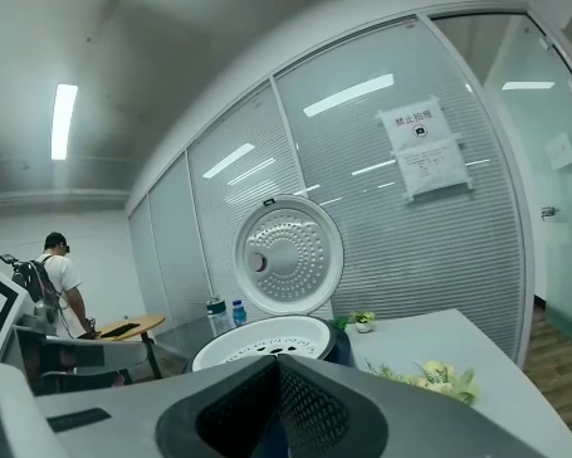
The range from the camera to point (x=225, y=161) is 1.46 m.
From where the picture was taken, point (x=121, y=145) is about 2.36 m away.
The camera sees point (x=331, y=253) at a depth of 0.37 m.
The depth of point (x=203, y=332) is 1.69 m.
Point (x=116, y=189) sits 2.51 m from the camera.
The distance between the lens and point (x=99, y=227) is 2.28 m.
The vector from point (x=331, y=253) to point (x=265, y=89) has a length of 1.42 m.
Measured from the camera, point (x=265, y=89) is 1.27 m away.
